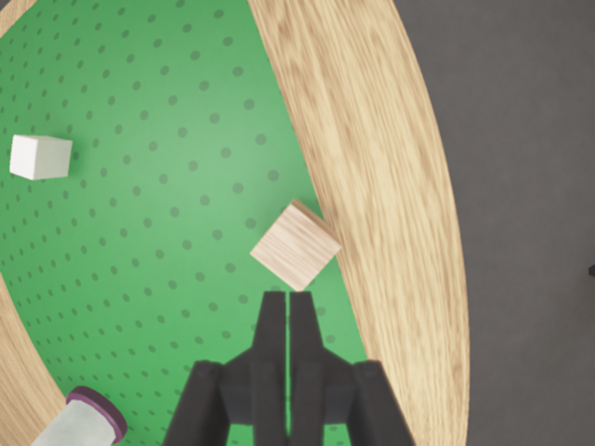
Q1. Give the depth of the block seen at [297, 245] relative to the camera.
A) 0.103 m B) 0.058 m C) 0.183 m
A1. C

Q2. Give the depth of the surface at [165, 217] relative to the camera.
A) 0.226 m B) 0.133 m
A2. A

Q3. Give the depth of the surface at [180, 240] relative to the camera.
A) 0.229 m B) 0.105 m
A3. A

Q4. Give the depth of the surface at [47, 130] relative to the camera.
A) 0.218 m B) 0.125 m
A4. A

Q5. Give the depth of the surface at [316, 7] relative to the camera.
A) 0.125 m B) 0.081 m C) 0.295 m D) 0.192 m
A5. D

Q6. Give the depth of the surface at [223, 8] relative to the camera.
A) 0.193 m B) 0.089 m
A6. A

